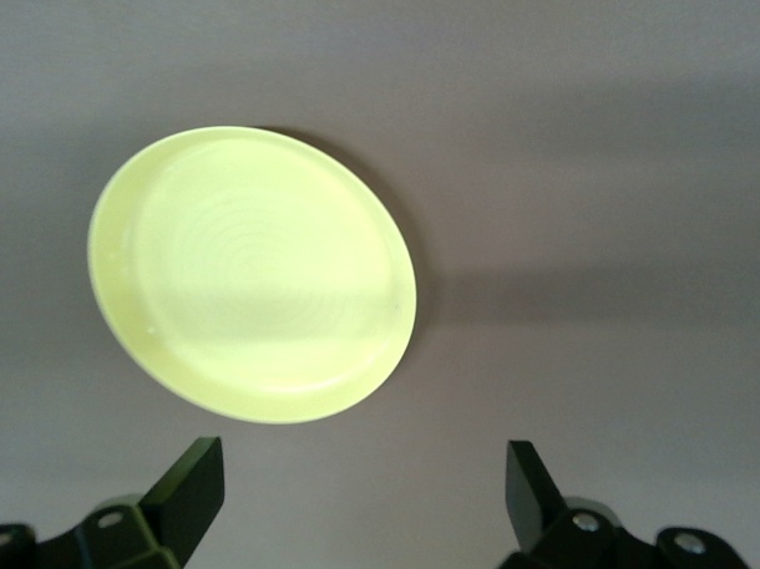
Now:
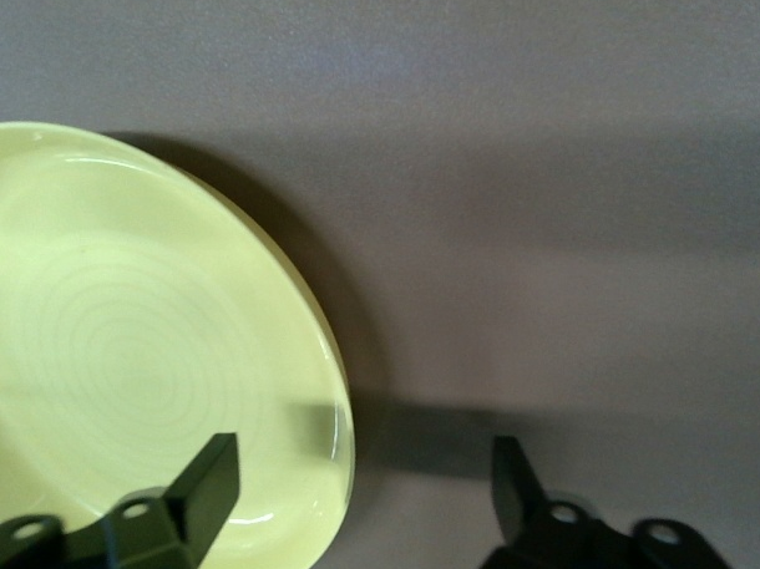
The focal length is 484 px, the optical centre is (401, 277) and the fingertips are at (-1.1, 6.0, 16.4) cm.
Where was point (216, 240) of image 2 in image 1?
[321, 185]
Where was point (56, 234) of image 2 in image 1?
[206, 195]
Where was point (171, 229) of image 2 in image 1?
[289, 182]
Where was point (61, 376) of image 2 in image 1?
[205, 287]
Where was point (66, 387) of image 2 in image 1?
[208, 294]
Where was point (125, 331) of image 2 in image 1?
[254, 252]
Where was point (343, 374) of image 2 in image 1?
[409, 260]
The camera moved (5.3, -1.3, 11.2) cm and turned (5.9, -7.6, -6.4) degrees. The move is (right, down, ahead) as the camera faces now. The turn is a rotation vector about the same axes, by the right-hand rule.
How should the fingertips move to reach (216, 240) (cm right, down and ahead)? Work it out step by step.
Match in image 1: (321, 185)
Lens distortion: small
With the camera's turn undone = (321, 185) rotated by (-5.9, 7.6, 6.4) degrees = (394, 232)
Disparity in x = 394 - 216 = 178 px
Pixels from centre = 394 - 401 = -7 px
Depth = (focal length * move right - pixels from centre * move ahead) / disparity = (484 * 5.3 - (-7) * 11.2) / 178 = (2565.2 - (-78.4)) / 178 = 2643.6 / 178 = 14.9 cm
Right of the camera = (x - centre x) * depth / focal length = (216 - 401) * 14.9 / 484 = -5.7 cm
Down from the camera = (y - centre y) * depth / focal length = (240 - 277) * 14.9 / 484 = -1.1 cm
Offset = (right, down, depth) - fingertips = (-5.7, -1.1, 14.9) - (-1.1, 6.0, 16.4) = (-4.6, -7.1, -1.5) cm
Between the fingers? no
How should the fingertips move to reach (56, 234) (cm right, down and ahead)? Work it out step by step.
Match in image 1: (206, 195)
Lens distortion: small
With the camera's turn undone = (206, 195) rotated by (-5.9, 7.6, 6.4) degrees = (286, 231)
Disparity in x = 286 - 56 = 230 px
Pixels from centre = 286 - 401 = -115 px
Depth = (focal length * move right - pixels from centre * move ahead) / disparity = (484 * 5.3 - (-115) * 11.2) / 230 = (2565.2 - (-1288)) / 230 = 3853.2 / 230 = 16.8 cm
Right of the camera = (x - centre x) * depth / focal length = (56 - 401) * 16.8 / 484 = -12.0 cm
Down from the camera = (y - centre y) * depth / focal length = (234 - 277) * 16.8 / 484 = -1.5 cm
Offset = (right, down, depth) - fingertips = (-12.0, -1.5, 16.8) - (-1.1, 6.0, 16.4) = (-10.9, -7.5, 0.4) cm
Between the fingers? no
